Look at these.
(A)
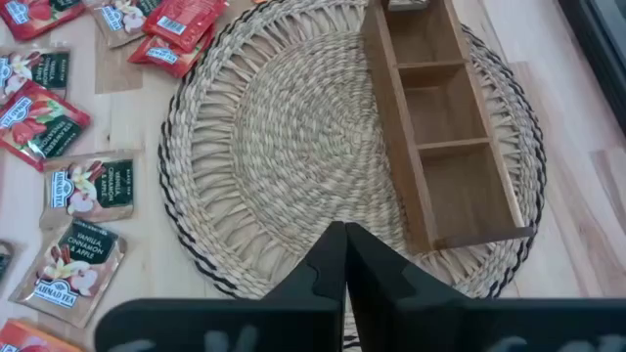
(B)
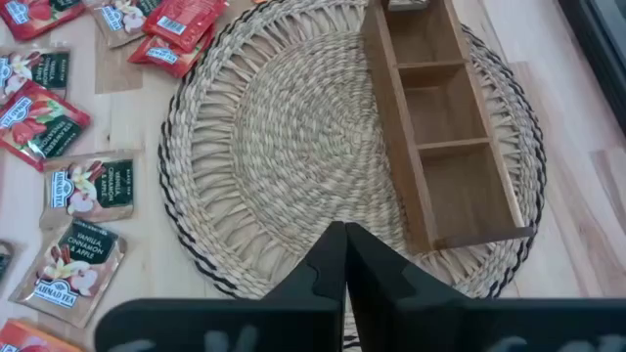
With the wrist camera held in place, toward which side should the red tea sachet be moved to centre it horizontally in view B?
Right

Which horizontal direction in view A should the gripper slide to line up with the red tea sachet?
Left

